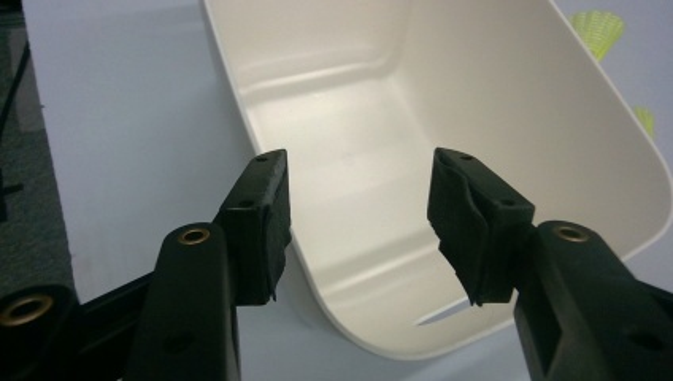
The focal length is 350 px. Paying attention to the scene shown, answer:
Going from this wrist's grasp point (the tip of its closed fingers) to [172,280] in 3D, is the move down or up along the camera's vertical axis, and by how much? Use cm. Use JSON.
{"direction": "down", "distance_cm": 2.1}

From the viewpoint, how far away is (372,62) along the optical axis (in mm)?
339

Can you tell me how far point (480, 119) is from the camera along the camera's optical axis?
26.5 cm

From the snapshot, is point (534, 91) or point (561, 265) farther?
point (534, 91)

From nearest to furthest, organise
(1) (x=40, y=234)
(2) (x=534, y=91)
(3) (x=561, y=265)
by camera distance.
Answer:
(3) (x=561, y=265) → (2) (x=534, y=91) → (1) (x=40, y=234)

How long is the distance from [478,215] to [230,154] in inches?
9.24

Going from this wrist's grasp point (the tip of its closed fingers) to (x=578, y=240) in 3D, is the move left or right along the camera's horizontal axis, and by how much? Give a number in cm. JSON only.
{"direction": "right", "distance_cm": 4.6}

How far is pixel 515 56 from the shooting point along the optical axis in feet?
0.73

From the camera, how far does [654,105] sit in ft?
1.32

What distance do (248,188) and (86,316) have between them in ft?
0.14

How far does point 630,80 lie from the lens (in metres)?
0.41

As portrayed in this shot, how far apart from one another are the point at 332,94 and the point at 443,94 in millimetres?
98

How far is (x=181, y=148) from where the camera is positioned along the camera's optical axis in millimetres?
276

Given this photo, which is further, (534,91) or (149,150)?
(149,150)

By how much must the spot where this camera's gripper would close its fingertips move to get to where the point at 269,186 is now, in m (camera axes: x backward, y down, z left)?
(0.019, 0.004, 0.022)

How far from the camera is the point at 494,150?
0.26m

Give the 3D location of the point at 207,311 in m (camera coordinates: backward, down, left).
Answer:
(-0.057, 0.020, 0.021)

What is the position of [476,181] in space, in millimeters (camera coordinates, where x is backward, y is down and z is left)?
(-88, -2, -36)

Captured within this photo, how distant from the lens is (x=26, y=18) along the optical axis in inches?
11.53

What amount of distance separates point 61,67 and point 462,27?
323mm

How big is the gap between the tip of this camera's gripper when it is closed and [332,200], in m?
0.17

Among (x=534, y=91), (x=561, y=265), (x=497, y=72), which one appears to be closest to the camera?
(x=561, y=265)

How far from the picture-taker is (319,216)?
273 millimetres

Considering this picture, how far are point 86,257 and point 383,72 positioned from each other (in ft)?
0.95

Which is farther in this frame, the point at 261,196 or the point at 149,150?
the point at 149,150

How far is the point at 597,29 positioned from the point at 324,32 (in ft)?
0.92

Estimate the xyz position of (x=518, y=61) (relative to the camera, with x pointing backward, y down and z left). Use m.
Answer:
(-0.222, -0.084, -0.118)
